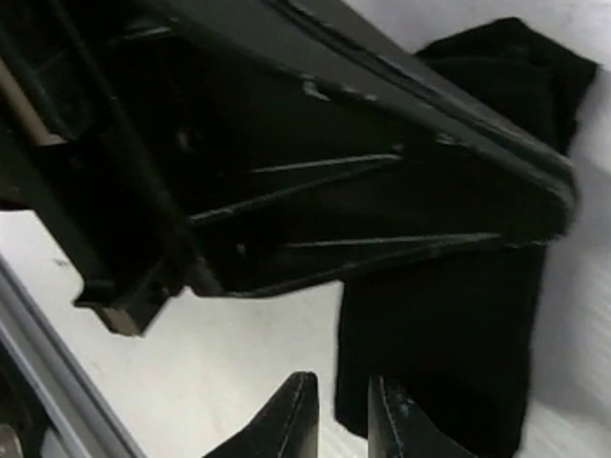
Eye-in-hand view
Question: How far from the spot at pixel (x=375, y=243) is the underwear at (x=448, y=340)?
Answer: approx 3.3 cm

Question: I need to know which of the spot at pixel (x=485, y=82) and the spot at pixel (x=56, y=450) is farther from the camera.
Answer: The spot at pixel (x=56, y=450) lies farther out.

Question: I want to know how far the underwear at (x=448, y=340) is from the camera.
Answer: Roughly 16.5 cm.

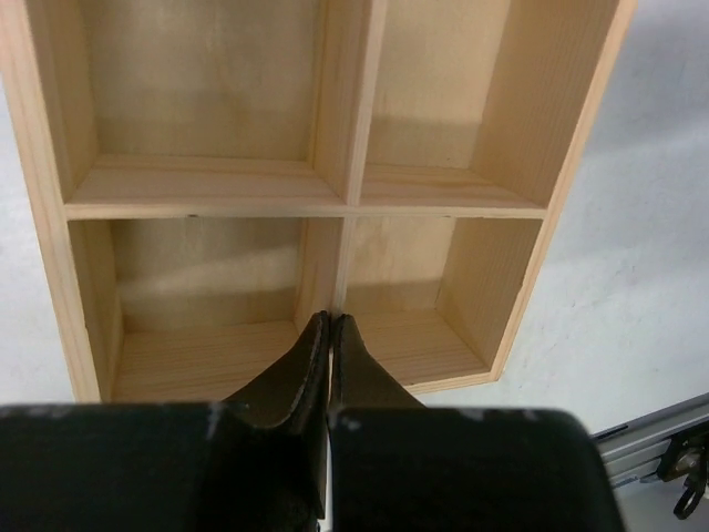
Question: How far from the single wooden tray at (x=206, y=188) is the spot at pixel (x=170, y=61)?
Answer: approx 5.0 cm

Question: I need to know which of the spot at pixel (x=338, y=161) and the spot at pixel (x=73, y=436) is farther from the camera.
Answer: The spot at pixel (x=338, y=161) lies farther out.

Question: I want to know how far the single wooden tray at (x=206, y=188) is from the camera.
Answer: Roughly 12.6 cm.

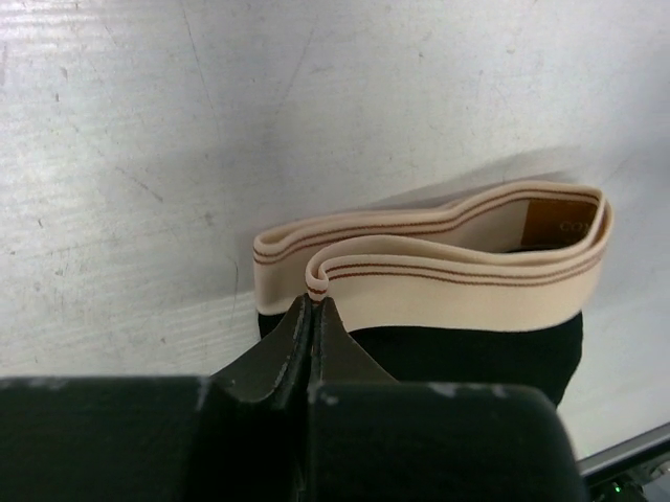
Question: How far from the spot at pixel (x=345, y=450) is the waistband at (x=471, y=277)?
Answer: approx 12.4 cm

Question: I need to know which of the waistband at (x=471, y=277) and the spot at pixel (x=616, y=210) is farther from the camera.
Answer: The spot at pixel (x=616, y=210) lies farther out.

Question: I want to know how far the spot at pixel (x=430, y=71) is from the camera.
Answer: Roughly 13.4 cm.

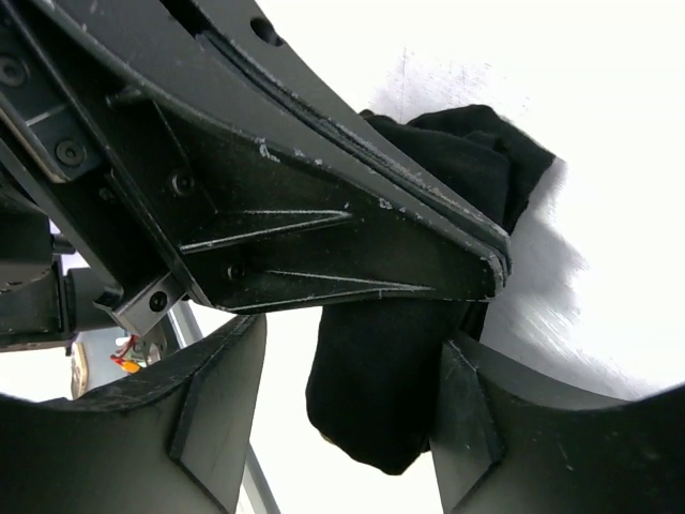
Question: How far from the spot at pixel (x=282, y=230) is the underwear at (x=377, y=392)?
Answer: approx 5.3 cm

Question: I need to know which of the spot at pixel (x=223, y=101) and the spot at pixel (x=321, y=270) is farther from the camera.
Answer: The spot at pixel (x=321, y=270) lies farther out.

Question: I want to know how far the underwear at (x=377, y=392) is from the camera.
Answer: Roughly 11.8 cm.

